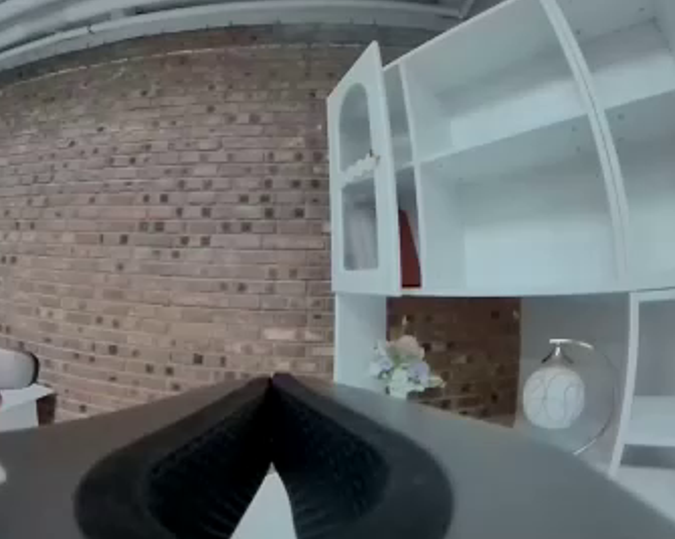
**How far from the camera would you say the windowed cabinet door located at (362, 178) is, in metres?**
0.821 metres

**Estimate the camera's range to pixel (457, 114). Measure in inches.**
34.7 inches

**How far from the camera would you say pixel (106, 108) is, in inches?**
41.7 inches

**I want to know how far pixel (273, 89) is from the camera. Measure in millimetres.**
1169 millimetres

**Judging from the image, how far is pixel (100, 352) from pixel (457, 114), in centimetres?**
161.5 centimetres

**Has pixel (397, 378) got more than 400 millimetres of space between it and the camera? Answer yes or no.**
Yes

